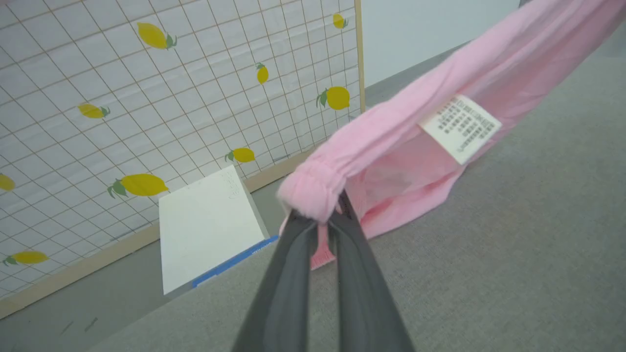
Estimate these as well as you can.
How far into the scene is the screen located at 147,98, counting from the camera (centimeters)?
50.3 cm from the camera.
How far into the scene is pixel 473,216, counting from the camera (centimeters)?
22.7 cm from the camera.
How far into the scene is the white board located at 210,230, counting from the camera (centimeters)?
55.2 cm from the camera.
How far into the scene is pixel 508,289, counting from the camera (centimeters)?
17.6 cm from the camera.
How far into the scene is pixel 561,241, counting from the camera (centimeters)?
19.2 cm from the camera.
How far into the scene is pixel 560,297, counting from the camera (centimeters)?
16.4 cm from the camera.
